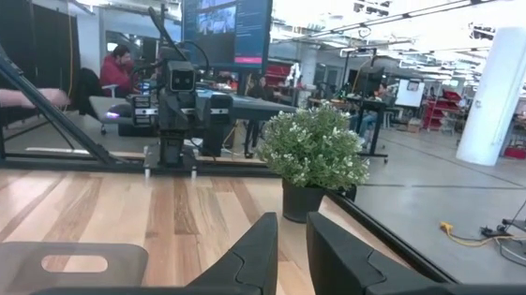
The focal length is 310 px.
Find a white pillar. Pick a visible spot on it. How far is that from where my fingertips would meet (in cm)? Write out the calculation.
Where the fingertips would meet: at (292, 221), depth ~ 10.9 cm
White pillar: at (512, 51), depth ~ 452.8 cm
Ahead = object depth - fingertip depth = 452.8 - 10.9 = 441.9 cm
Right of the fingertips ~ 374.3 cm
Down from the fingertips ~ -178.5 cm
Total distance = sqrt(ahead**2 + right**2 + down**2) = sqrt(441.9**2 + 374.3**2 + (-178.5)**2) = 606.0 cm
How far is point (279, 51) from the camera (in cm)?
508.0
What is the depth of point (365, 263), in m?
0.067
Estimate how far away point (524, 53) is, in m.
4.457
